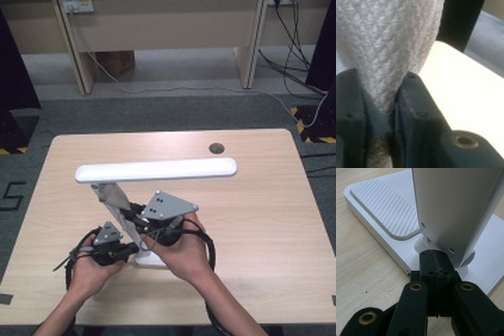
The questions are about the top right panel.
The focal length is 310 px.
Is point (393, 6) nearer to the point the photo was taken from than point (503, 132)? (yes/no)
=> Yes.
is the camera less than 100 cm away from point (468, 18)
(yes/no)
=> No.
In the actual world, point (439, 146) is how far from point (470, 84)? In centimetres, please. A rough figure will do.
=> Around 48 cm.
How far does point (468, 18) sit from point (393, 6)? In centimetres, please. A rough figure will do.
=> Around 146 cm.
In this picture, how far from the camera is point (439, 146)? In centimetres, please. A rough figure will do.
=> Around 7 cm.
Camera-wise, point (470, 84) or point (469, 147), which is closer?
=> Point (469, 147).
Say the depth of point (501, 53). In centimetres, please. A rough figure will do.
=> Around 234 cm.
